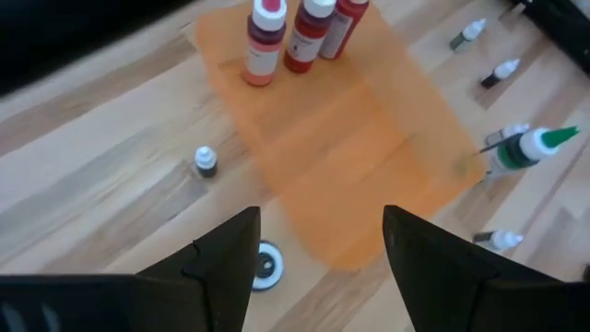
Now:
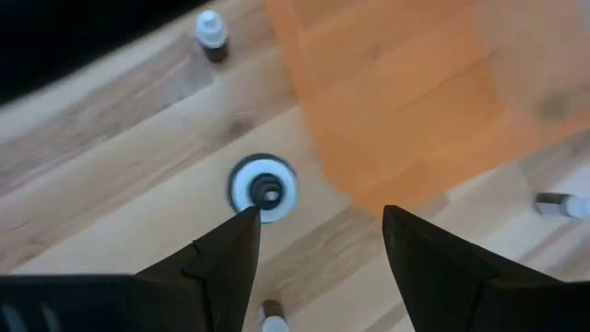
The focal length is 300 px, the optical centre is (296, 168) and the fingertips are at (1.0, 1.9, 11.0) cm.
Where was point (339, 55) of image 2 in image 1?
[298, 155]
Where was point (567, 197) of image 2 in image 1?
[492, 234]
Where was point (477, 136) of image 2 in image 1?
[415, 198]
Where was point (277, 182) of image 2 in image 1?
[269, 256]
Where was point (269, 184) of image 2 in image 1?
[263, 258]
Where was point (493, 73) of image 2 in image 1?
[414, 150]
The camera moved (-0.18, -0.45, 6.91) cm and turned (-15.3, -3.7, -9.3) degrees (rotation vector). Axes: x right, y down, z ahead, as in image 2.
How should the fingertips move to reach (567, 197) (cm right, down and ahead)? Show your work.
Same point in image 1: (492, 234)
Lens distortion: small
Without the rotation = (492, 234) rotated by (15.3, 3.7, 9.3) degrees = (506, 187)
Shift in x = 506 − 567 = -61 px
Pixels from centre = 506 − 296 = 210 px
Depth = (focal length × move right − pixels from centre × move ahead) ÷ shift = (300 × (-0.18) − 210 × 6.91) ÷ (-61) = (-54 − 1451.1) ÷ (-61) = -1505.1 ÷ (-61) = 24.7 cm
Right of the camera ≈ 22.6 cm
Down from the camera ≈ 2.4 cm
From the fingertips = (right, down, depth) − fingertips = (22.6, 2.4, 24.7) − (1.0, 1.9, 11.0) = (21.6, 0.5, 13.7) cm
Between the fingers? no
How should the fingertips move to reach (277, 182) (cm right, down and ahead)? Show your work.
Same point in image 1: (269, 256)
Lens distortion: small
Without the rotation = (269, 256) rotated by (15.3, 3.7, 9.3) degrees = (282, 170)
Shift in y = 170 − 182 = -12 px
Pixels from centre = 170 − 168 = 2 px
Depth = (focal length × move down − pixels from centre × move ahead) ÷ shift = (300 × (-0.45) − 2 × 6.91) ÷ (-12) = (-135 − 13.82) ÷ (-12) = -148.82 ÷ (-12) = 12.4 cm
Right of the camera = (x − centre x) × depth ÷ focal length = (277 − 296) × 12.4 ÷ 300 = -0.8 cm
Down from the camera = (y − centre y) × depth ÷ focal length = (182 − 168) × 12.4 ÷ 300 = 0.6 cm
From the fingertips = (right, down, depth) − fingertips = (-0.8, 0.6, 12.4) − (1.0, 1.9, 11.0) = (-1.8, -1.3, 1.4) cm
Between the fingers? no
